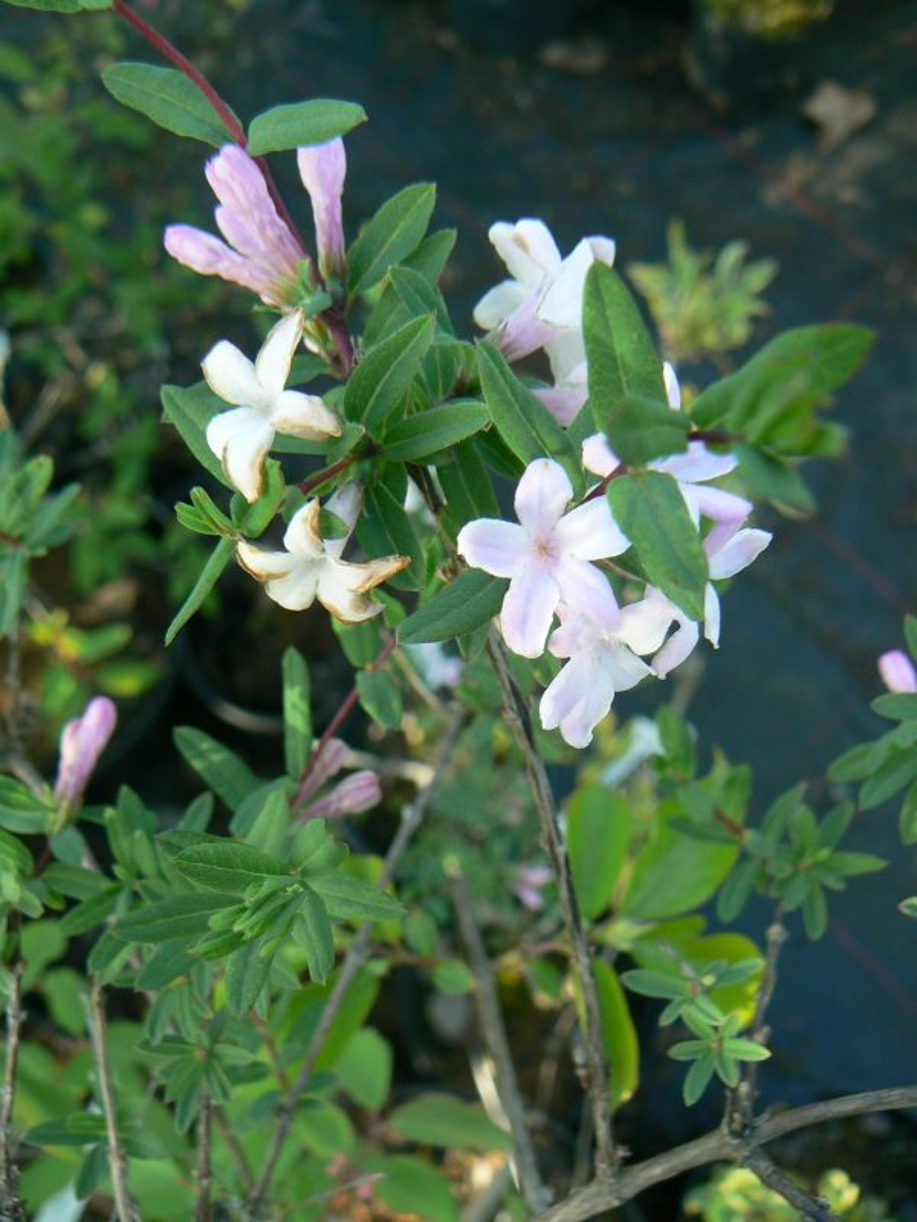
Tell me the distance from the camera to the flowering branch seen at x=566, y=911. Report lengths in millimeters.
167 mm
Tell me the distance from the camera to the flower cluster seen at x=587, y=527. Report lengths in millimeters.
134 mm
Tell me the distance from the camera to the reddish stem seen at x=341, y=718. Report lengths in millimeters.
183 mm
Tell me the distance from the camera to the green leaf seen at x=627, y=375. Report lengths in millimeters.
132 mm
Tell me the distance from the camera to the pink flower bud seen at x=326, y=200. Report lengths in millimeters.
157 mm
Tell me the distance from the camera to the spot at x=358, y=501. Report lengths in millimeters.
151 mm
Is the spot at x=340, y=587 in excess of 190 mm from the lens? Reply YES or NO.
NO
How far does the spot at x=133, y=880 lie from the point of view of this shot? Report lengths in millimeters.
175 mm
